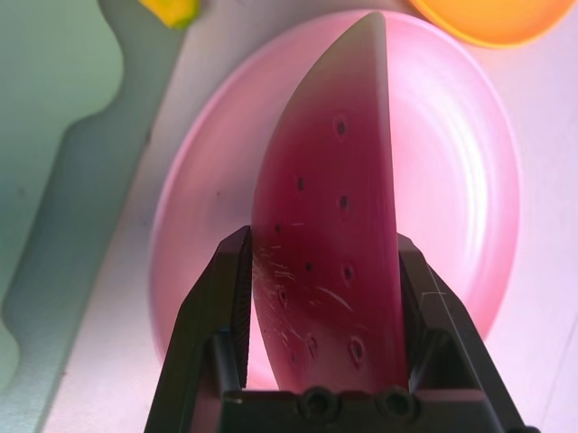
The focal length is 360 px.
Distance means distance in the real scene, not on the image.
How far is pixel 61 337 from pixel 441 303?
0.12 meters

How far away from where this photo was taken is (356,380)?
93mm

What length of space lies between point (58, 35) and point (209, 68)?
4.6cm

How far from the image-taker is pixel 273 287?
0.12 meters

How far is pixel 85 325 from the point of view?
0.391 ft

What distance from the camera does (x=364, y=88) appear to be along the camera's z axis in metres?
0.08

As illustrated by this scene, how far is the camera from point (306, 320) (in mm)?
108

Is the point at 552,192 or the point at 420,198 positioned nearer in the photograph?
the point at 420,198

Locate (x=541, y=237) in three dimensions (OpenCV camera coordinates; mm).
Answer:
(169, 14, 230)

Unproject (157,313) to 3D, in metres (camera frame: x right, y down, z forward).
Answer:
(-0.046, 0.036, 0.130)

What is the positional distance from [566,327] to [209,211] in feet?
0.94

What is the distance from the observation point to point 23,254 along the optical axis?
108 mm

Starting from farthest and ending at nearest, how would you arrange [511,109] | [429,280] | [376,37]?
[511,109], [429,280], [376,37]

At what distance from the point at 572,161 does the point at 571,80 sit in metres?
0.05

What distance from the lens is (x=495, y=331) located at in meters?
0.22

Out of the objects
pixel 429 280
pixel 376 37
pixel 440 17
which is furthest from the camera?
pixel 440 17

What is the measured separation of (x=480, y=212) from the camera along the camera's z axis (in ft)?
0.64

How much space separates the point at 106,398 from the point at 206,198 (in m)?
0.08

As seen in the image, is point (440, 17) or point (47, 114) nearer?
point (47, 114)

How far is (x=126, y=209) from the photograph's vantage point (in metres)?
0.12

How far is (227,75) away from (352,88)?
2.57 inches

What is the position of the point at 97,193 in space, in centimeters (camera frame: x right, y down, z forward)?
(-6.1, -0.7, 11.5)

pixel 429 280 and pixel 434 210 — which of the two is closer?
pixel 429 280
